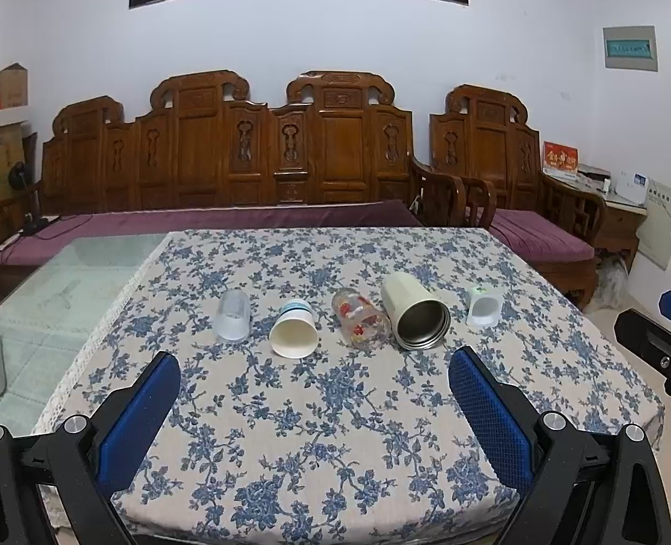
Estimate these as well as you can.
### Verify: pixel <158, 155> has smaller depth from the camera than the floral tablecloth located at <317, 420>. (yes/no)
no

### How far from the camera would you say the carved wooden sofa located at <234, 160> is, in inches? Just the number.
58.2

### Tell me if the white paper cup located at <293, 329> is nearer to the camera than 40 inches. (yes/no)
yes

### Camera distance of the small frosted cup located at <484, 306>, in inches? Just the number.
21.9

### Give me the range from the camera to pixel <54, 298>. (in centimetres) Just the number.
56.9

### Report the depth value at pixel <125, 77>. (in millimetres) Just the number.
1281

